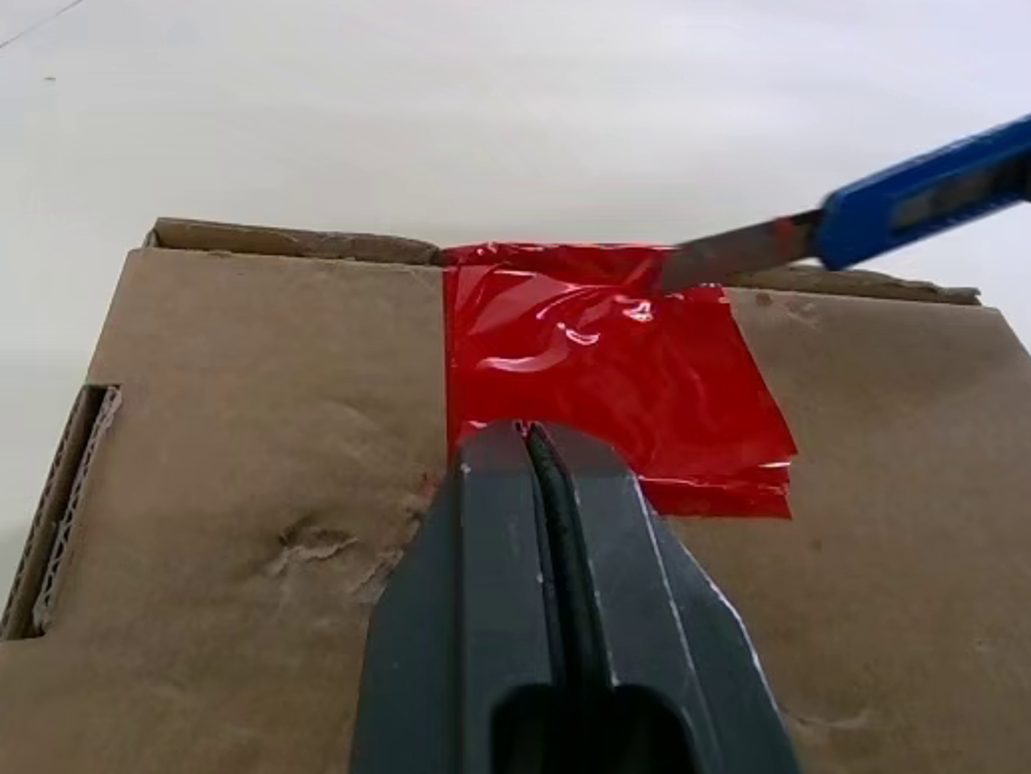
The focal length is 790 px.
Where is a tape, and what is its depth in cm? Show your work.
Location: (623, 372)
Edges: (447, 376), (764, 382)
Span in the image = √((764 − 447)² + (382 − 376)²) = 317 px
True span ≈ 5.2 cm
Distance = focal length × true span / span in the image = 790 × 5.2 / 317 = 13.0 cm
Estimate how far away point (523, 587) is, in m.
0.064
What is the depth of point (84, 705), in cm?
8.2
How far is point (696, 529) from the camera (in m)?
0.108
